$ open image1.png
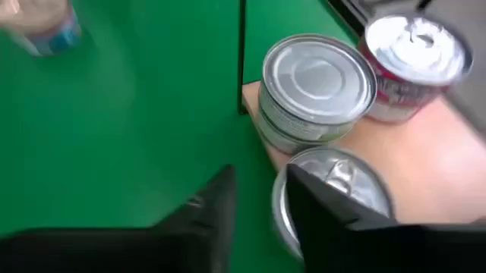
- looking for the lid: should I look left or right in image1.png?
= right
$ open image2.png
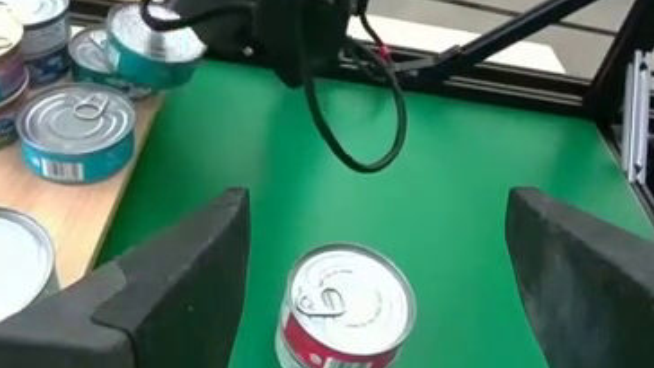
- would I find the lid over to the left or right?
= left
